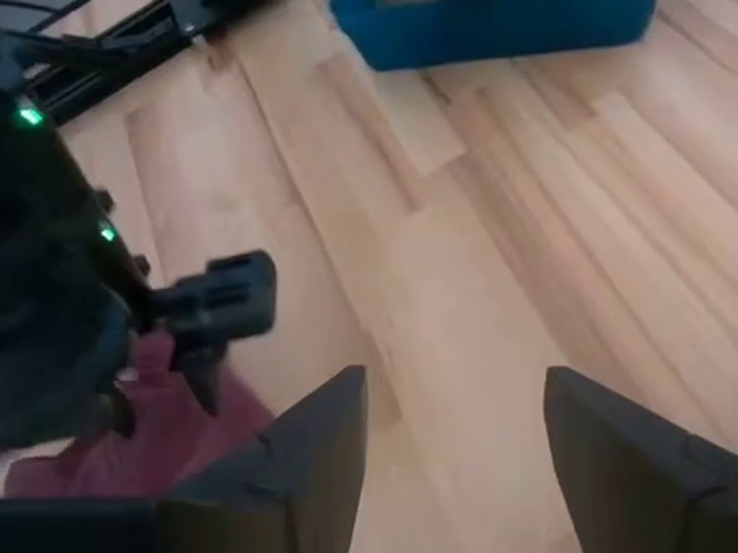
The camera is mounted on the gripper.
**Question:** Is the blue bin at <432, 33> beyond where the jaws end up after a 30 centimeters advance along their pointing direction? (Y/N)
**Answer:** Y

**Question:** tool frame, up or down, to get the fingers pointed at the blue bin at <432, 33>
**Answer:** up

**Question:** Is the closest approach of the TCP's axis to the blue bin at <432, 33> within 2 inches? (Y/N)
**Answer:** N

